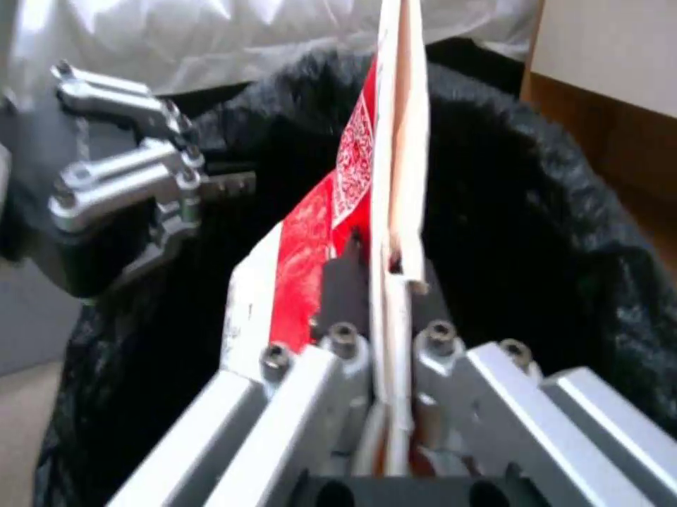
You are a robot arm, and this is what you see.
Prompt: Estimate the camera's range to the spot at column 125, row 55. Use centimetres. Digits only.
Response: 42.0

Prompt: what's the gap in depth from the spot at column 82, row 57 to the spot at column 58, row 312
Use centimetres. Digits only.
Response: 14.1

Prompt: Judging from the image, how far is the spot at column 87, row 225 from the spot at column 125, row 55? Use centimetres. Digits only.
Response: 37.6

Prompt: Which one is closer up, the spot at column 75, row 279 or the spot at column 181, row 25?
Response: spot at column 75, row 279

Prompt: Tell me how far into the scene the spot at column 115, row 67 sits, measured from the camera. Use centimetres. Digits only.
Response: 42.2

Prompt: Need depth of the spot at column 87, row 225 from the camera. Use centimetres. Digits only.
Response: 13.2

Prompt: Could you work out the distance between the spot at column 115, row 67 and the spot at column 82, row 57? Use centimetres. Digits only.
Response: 3.2

Prompt: need distance the spot at column 75, row 279 to the spot at column 181, row 25
Use centimetres. Digits only.
Response: 38.1

